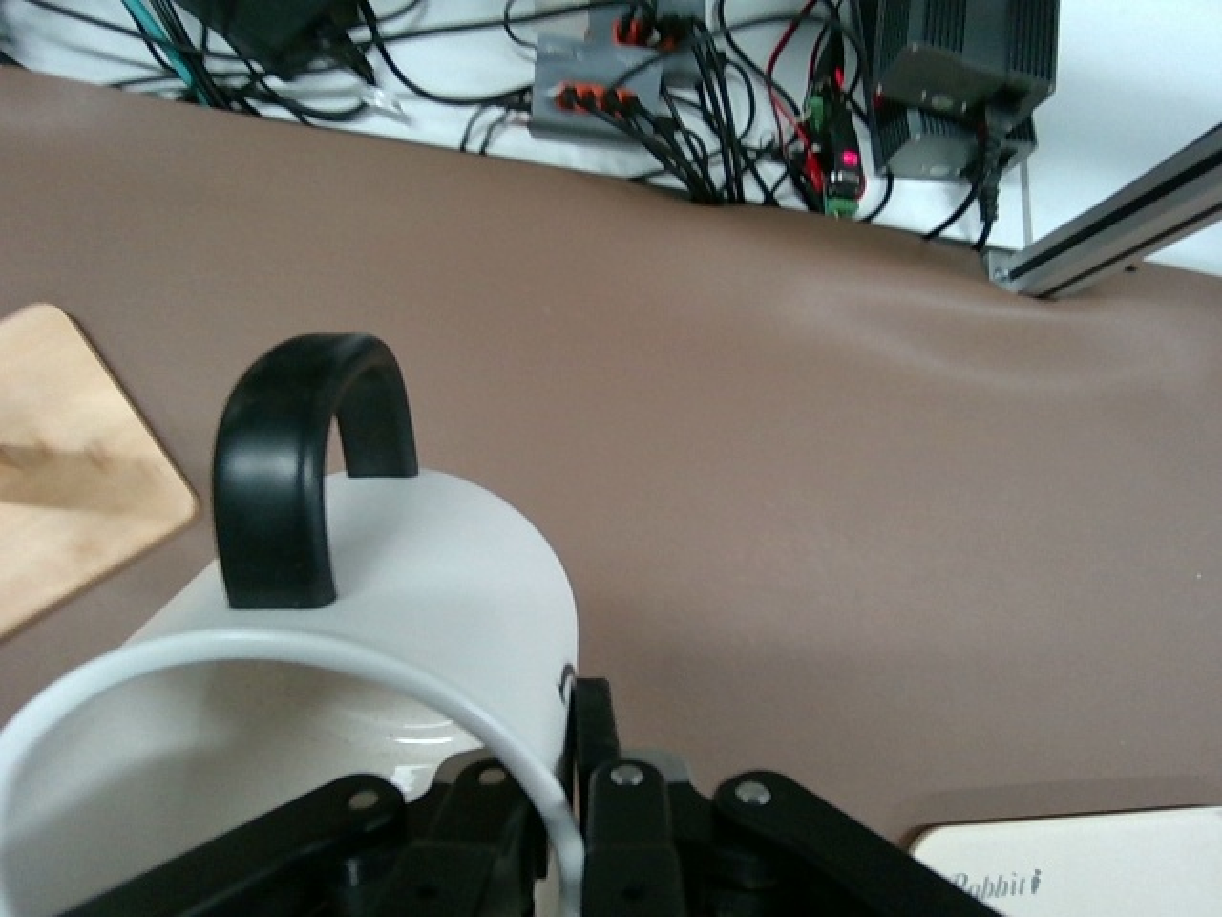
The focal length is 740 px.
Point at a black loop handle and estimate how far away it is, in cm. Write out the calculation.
Location: (312, 381)
Edge pixels: (315, 335), (315, 606)
Span in the image = 606 − 335 = 271 px
Physical span ≈ 4.4 cm
Depth = focal length × physical span / span in the image = 740 × 4.4 / 271 = 12.0 cm
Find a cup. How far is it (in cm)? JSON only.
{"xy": [379, 619], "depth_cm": 11.6}
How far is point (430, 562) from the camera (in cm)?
13.8
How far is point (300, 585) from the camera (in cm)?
11.0
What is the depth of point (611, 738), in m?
0.14
